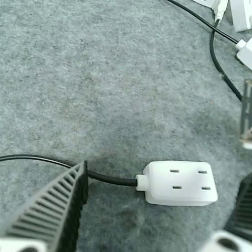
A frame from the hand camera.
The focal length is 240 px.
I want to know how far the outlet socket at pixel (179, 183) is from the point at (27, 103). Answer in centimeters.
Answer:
About 13.5 centimeters
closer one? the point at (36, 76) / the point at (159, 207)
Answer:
The point at (159, 207)
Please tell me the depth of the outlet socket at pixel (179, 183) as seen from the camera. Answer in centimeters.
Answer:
About 17.1 centimeters
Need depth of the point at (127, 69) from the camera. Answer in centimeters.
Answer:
About 23.8 centimeters
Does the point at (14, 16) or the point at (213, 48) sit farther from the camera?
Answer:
The point at (213, 48)
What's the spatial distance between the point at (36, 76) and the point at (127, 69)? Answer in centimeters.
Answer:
About 8.8 centimeters
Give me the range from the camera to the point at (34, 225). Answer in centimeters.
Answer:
About 7.9 centimeters
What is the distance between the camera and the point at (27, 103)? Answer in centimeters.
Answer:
About 19.3 centimeters
